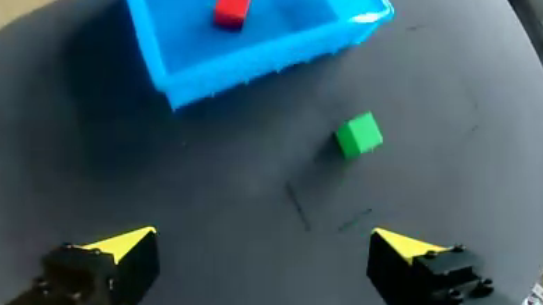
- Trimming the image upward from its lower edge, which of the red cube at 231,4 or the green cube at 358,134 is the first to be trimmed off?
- The green cube
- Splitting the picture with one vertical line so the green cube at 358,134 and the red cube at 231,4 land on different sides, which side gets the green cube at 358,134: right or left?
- Right
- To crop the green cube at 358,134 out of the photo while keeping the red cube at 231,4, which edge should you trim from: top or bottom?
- Bottom
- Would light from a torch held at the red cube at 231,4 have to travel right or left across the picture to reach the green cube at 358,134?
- Right
